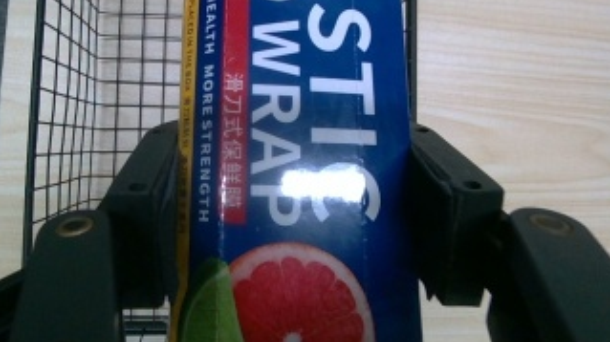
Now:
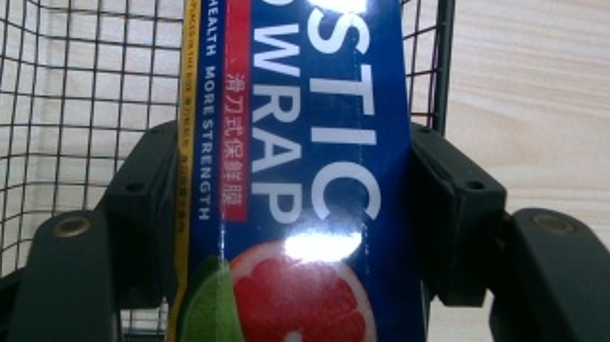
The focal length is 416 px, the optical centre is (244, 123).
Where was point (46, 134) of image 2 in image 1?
[104, 159]
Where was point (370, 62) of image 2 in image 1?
moved
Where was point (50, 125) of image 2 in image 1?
[107, 151]
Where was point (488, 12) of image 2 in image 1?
[454, 42]
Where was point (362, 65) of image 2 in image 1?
moved
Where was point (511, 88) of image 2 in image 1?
[477, 102]
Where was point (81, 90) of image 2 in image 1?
[130, 123]
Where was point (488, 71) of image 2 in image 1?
[457, 89]
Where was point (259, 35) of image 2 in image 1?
moved
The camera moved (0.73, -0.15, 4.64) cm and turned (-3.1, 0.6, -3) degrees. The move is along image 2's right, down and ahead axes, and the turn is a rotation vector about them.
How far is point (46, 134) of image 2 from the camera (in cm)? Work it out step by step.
Same point in image 1: (104, 159)
Lens distortion: small
Corrected for the turn = (104, 159) rotated by (3.1, -0.6, 3) degrees = (98, 129)
Shift in x = 98 − 46 = 52 px
Pixels from centre = 98 − 244 = -146 px
Depth = (focal length × move right − pixels from centre × move ahead) ÷ shift = (416 × 0.73 − (-146) × 4.64) ÷ 52 = (303.68 − (-677.44)) ÷ 52 = 981.12 ÷ 52 = 18.9 cm
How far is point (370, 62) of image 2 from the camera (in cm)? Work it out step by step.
Same point in image 1: it moved, so can't triangulate
Depth by eye ≈ 8.7 cm
